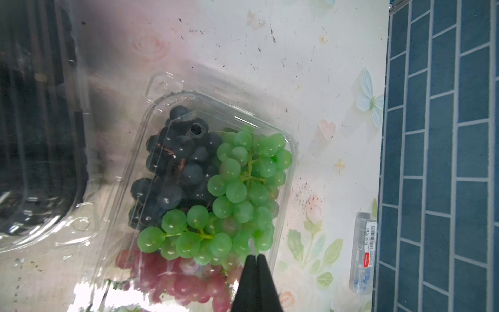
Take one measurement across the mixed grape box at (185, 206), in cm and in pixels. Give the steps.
Physical size ≈ 21.6 cm
Edge pixels: (117, 188), (281, 233)
Size in pixels = √((281 − 117)² + (233 − 188)²) = 170 px
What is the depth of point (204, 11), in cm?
23.0
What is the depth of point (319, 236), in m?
0.296
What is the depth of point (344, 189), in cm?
32.3
